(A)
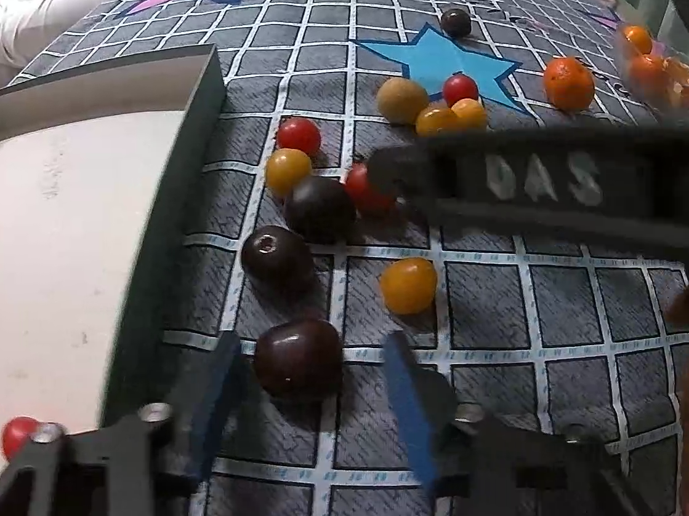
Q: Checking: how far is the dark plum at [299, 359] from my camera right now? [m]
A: That's 0.107 m.
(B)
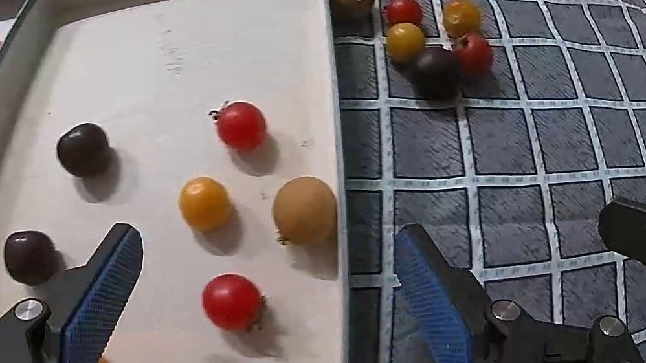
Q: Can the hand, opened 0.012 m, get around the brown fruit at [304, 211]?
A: No.
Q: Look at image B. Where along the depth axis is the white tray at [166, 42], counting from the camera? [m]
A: About 0.235 m from the camera.
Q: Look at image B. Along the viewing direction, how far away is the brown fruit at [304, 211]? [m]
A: 0.146 m.
